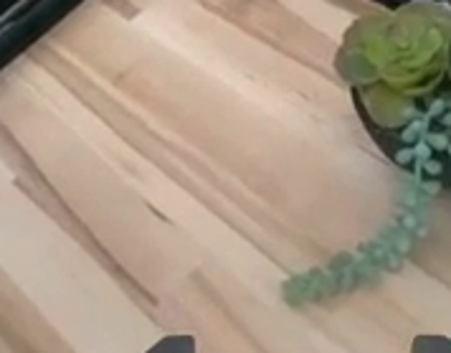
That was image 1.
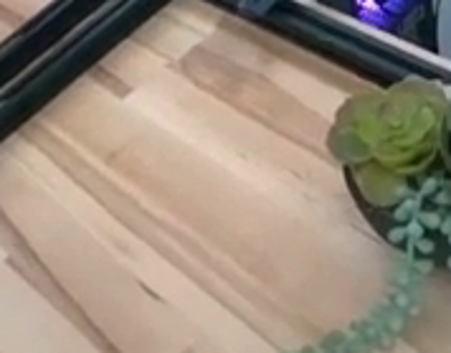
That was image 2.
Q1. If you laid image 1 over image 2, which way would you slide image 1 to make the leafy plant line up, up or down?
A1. Down

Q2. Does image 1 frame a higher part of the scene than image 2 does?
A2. No

